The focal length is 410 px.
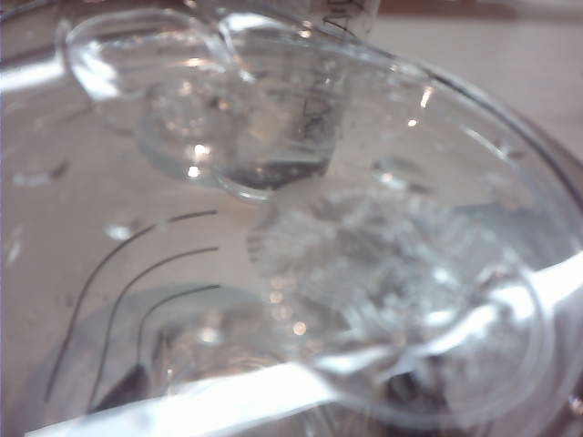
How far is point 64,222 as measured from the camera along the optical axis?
0.664 feet

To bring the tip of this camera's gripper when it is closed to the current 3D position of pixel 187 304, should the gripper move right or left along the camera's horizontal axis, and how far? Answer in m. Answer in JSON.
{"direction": "left", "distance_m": 0.037}

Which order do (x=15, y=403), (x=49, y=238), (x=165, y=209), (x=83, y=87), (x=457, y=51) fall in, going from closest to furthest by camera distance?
(x=15, y=403) → (x=49, y=238) → (x=165, y=209) → (x=83, y=87) → (x=457, y=51)

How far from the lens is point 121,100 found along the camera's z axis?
0.942ft

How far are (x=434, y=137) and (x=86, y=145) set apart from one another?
0.232 m

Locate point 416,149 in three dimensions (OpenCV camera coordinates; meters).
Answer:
(0.082, -0.049, 0.288)

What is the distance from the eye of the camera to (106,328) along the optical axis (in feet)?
0.533

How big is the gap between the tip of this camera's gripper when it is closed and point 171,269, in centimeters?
10.5

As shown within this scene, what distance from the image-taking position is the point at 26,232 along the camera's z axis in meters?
0.194

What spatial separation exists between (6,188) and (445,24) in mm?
488

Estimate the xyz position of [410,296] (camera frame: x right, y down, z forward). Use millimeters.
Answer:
(51, 35, 190)

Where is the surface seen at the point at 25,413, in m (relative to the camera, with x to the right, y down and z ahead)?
(-0.089, 0.063, 0.134)

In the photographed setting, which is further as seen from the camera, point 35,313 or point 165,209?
point 165,209

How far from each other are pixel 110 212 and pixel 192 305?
7.5 cm

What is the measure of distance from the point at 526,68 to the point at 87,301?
1.465ft

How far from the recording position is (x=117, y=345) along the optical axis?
0.157 meters

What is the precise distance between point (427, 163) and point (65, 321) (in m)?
0.225

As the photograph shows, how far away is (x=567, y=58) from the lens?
0.467 meters

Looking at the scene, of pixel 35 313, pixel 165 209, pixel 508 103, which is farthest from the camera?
pixel 508 103

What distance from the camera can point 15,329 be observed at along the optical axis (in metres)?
0.157

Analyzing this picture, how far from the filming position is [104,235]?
199mm

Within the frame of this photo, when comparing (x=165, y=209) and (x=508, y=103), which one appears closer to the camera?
(x=165, y=209)

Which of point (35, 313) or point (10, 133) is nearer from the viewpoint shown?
point (35, 313)

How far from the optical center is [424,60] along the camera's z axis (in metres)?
0.400

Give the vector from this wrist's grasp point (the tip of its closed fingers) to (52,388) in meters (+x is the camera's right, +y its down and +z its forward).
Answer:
(-0.075, 0.020, 0.047)

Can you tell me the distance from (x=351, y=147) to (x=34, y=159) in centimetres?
19.0

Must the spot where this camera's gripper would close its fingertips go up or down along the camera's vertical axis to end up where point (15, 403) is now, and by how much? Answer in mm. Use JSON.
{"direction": "down", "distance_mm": 23}
